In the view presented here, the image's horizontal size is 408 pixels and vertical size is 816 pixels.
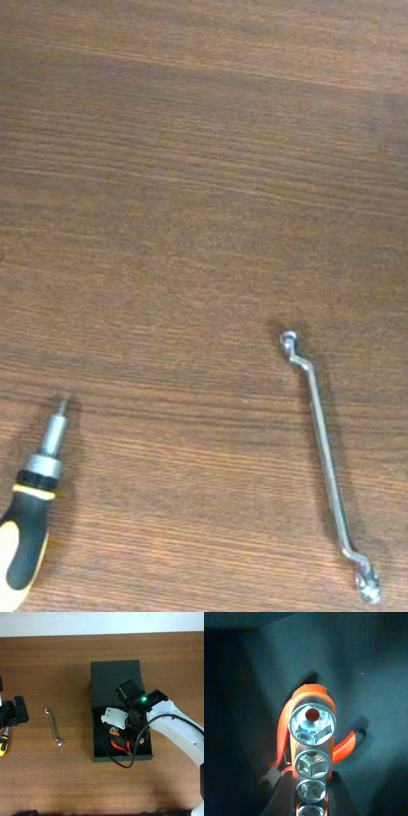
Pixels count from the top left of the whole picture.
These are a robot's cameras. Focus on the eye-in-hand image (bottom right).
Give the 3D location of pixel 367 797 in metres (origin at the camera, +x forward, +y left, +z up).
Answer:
(0.176, -0.060, -0.081)

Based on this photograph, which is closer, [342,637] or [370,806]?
[342,637]

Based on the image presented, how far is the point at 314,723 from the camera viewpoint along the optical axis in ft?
0.220

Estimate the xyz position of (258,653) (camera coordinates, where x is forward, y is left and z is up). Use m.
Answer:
(0.159, 0.041, 0.052)

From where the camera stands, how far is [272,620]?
0.146 m

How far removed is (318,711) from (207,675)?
0.422 ft

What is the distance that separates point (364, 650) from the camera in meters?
0.149

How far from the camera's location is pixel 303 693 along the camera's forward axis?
7.1 centimetres

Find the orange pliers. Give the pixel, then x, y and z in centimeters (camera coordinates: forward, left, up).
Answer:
[283, 730], at (16.2, 2.0, -1.5)

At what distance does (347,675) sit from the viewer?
15.4 centimetres

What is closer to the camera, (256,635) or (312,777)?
(312,777)

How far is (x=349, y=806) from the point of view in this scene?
0.196 feet

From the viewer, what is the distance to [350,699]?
0.520 feet

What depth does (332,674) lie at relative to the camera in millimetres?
156

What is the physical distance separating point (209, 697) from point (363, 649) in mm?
132

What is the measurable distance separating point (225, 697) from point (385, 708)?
0.466ft

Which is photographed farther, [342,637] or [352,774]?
[352,774]
